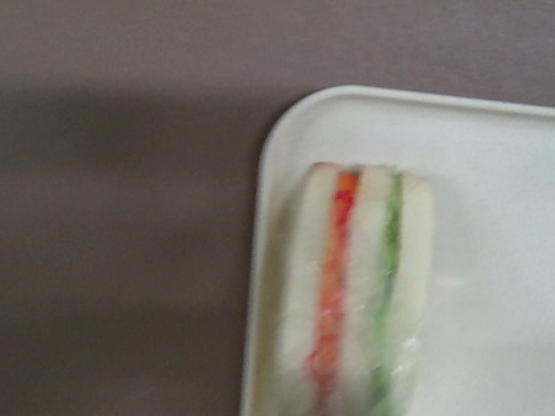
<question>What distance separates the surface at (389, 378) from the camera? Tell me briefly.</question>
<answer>Close to 18.3 centimeters.</answer>
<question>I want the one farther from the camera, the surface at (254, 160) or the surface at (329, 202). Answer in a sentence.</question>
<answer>The surface at (254, 160) is further.</answer>
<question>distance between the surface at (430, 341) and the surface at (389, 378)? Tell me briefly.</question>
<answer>Roughly 7.1 centimeters in a straight line.</answer>
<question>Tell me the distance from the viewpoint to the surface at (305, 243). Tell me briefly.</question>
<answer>Depth: 19.8 centimeters.</answer>
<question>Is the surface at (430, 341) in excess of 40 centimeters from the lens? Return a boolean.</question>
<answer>false</answer>
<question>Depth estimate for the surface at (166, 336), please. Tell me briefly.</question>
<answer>About 25.5 centimeters from the camera.</answer>
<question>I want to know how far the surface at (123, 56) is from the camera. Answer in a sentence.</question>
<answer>It's roughly 22.8 centimeters from the lens.</answer>
